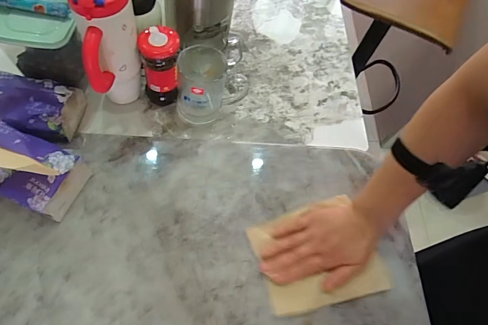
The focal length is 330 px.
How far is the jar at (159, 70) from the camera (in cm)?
57.5
